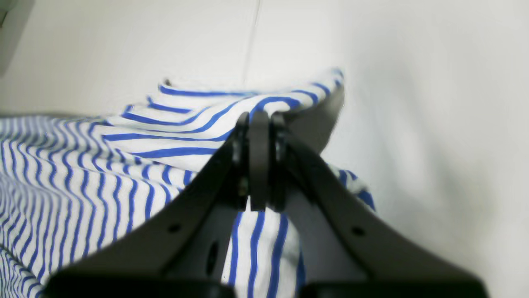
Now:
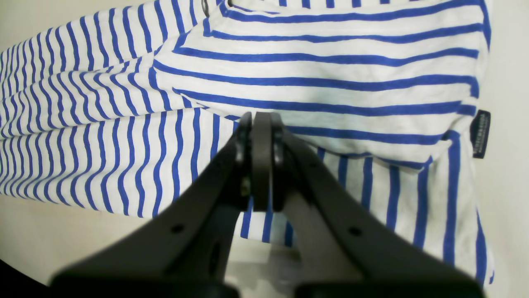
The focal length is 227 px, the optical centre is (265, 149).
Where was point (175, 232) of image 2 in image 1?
on the gripper
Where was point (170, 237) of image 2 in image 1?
on the gripper
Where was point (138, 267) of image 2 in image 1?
on the gripper
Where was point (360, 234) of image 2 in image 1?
on the gripper
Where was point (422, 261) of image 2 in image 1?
on the gripper
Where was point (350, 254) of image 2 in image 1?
on the gripper
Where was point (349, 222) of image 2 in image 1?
on the gripper
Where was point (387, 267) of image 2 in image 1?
on the gripper
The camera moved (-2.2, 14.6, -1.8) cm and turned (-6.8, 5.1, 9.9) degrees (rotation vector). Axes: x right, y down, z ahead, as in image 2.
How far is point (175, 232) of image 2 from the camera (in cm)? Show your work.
In image 1: it moves with the camera, so can't triangulate
Depth ~ 5.7 cm
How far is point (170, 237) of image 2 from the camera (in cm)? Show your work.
In image 1: it moves with the camera, so can't triangulate
Depth ~ 5.5 cm
